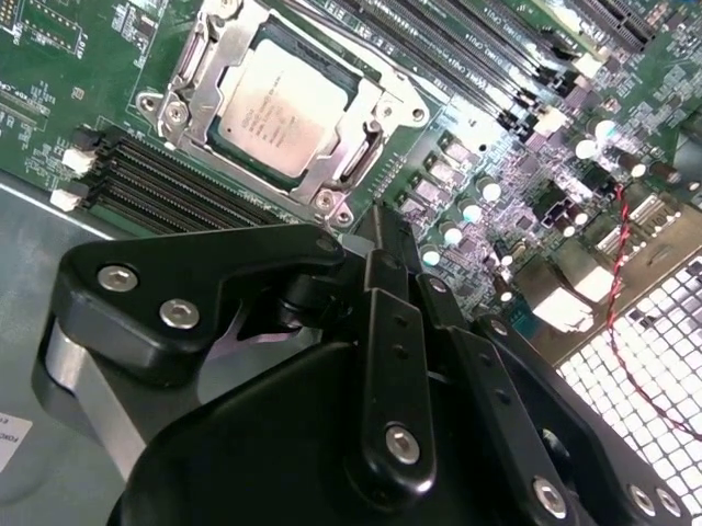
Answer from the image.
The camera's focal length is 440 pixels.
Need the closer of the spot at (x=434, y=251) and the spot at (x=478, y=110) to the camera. the spot at (x=478, y=110)
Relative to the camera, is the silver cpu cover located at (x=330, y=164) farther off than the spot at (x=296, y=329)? yes
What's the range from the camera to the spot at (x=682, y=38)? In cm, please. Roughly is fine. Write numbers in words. sixteen centimetres
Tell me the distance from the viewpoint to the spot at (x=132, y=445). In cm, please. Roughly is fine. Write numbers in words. six centimetres
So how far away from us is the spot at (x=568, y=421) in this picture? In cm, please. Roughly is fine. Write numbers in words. nine centimetres
